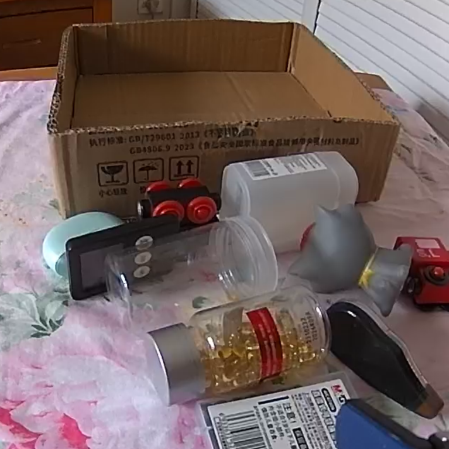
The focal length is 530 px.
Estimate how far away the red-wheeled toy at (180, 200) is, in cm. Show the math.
Real size: about 4.8 cm
Edge pixels: (144, 192), (218, 210)
Apparent size = sqrt((218 - 144)^2 + (210 - 192)^2) = 76 px
Distance from the camera = focal length * real size / apparent size = 530 * 4.8 / 76 = 33.5 cm
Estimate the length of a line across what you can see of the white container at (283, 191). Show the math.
Real size: about 9.2 cm
Edge pixels: (221, 212), (357, 194)
Apparent size = sqrt((357 - 221)^2 + (212 - 194)^2) = 137 px
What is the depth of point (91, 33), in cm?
49.6
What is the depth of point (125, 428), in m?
0.261
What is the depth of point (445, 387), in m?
0.280
